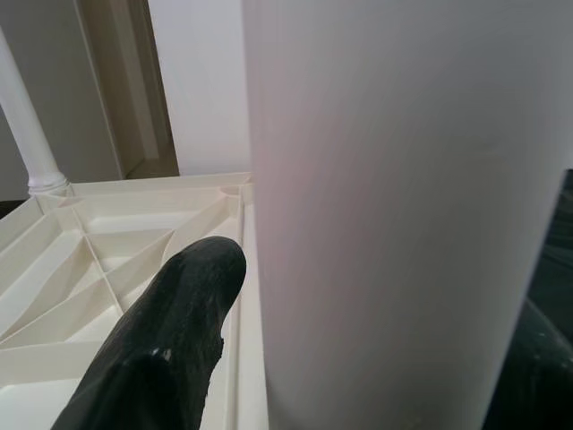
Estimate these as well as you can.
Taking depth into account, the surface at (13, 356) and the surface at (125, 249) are 15.3 cm apart.
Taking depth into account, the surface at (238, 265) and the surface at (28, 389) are 24.5 cm apart.
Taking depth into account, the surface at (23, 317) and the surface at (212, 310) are 31.5 cm apart.
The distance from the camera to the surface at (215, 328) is 7.2 cm.
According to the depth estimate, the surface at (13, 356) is 26.1 cm from the camera.
